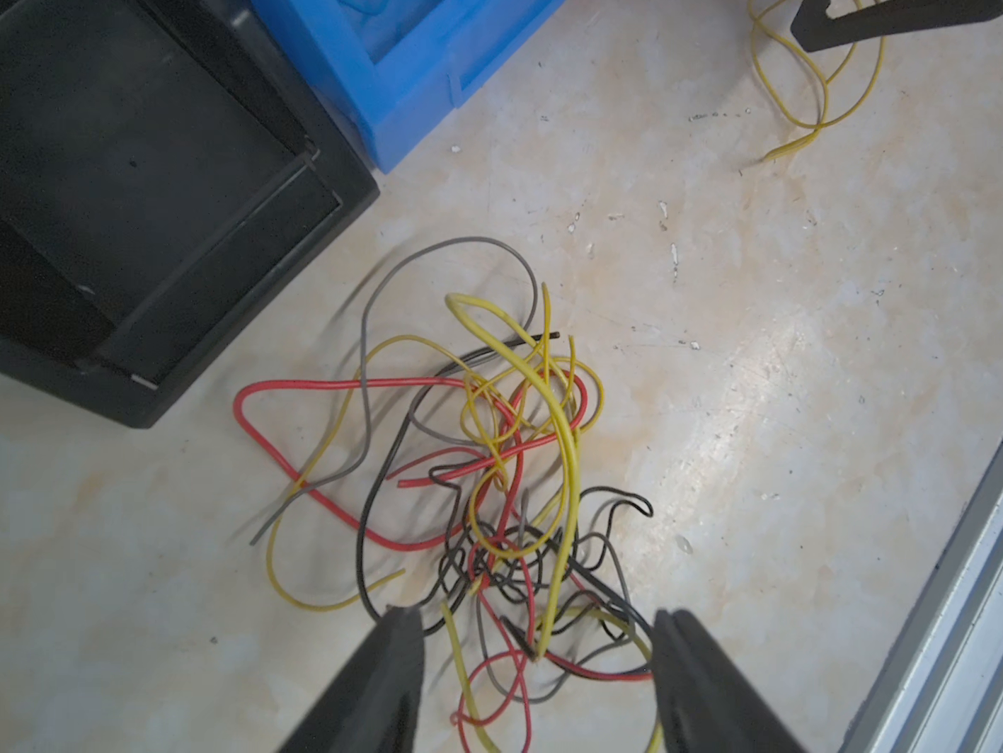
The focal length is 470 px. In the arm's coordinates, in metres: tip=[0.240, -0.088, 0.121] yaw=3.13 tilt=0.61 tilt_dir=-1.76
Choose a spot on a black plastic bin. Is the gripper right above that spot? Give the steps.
Black plastic bin: pixel (95, 170)
Going straight down, the gripper lands at: (495, 518)
Offset right in the picture ≈ -0.165 m
Offset up in the picture ≈ 0.134 m
Picture right, in the arm's axes = (cos(yaw), sin(yaw)) = (cos(3.13), sin(3.13)) = (-1.000, 0.012)
Picture up, in the arm's axes = (-sin(yaw), cos(yaw)) = (-0.012, -1.000)
Move = offset right × picture right + offset up × picture up = -0.165 × (-1.000, 0.012) + 0.134 × (-0.012, -1.000) = (0.163, -0.136) m
Goal = tip + move = (0.240, -0.088) + (0.163, -0.136) = (0.403, -0.224) m
Distance to move = √(0.163² + (-0.136)²) = 0.212 m
Lined up (within 0.02 m)? 0.212 ≥ 0.02, so no
